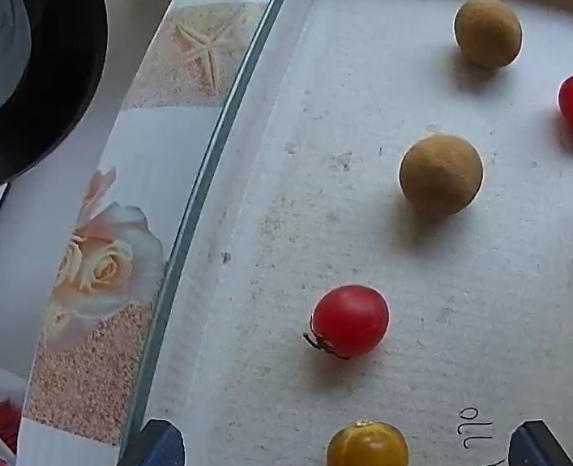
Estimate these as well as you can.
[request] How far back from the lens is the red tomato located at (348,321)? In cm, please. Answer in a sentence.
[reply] It's roughly 12.9 cm from the lens.
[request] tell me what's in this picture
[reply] a few small round items, some red, some tan and one golden yellow, sit spread out on a pale surface next to a strip decorated with roses, sand and a starfish.
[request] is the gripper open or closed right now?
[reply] open, jaws apart
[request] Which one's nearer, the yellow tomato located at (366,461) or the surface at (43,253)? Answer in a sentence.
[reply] The yellow tomato located at (366,461) is in front.
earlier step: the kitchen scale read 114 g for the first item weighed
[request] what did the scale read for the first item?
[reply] it read 114 g.
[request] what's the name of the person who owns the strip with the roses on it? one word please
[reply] unknown
